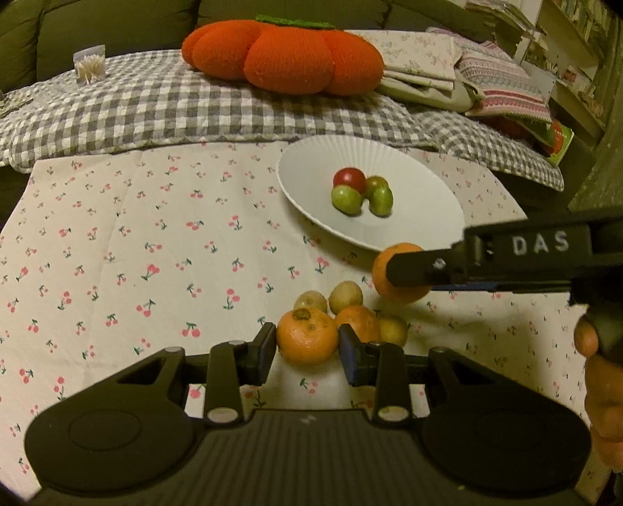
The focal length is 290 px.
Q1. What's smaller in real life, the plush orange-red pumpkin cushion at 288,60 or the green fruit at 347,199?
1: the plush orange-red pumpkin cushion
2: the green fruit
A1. 2

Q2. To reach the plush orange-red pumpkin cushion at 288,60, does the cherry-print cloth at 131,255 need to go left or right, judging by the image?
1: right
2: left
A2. 1

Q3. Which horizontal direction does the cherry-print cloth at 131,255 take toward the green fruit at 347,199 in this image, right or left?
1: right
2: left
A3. 1

